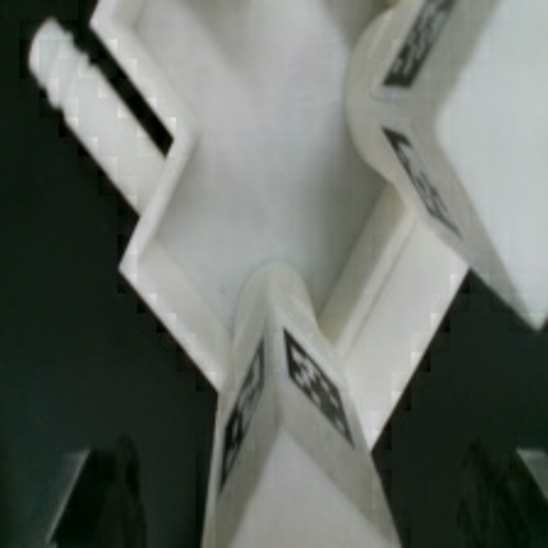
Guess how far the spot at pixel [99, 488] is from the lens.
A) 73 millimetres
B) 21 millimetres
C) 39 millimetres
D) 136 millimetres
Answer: A
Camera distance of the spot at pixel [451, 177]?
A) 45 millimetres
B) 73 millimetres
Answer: B
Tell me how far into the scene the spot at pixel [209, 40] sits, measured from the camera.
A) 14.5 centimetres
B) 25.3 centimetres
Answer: A
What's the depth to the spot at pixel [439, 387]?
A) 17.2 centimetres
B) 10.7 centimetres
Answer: A
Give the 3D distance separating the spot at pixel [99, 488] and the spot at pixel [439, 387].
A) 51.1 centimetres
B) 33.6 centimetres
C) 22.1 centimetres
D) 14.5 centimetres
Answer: D
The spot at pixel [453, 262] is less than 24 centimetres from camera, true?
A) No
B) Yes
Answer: B
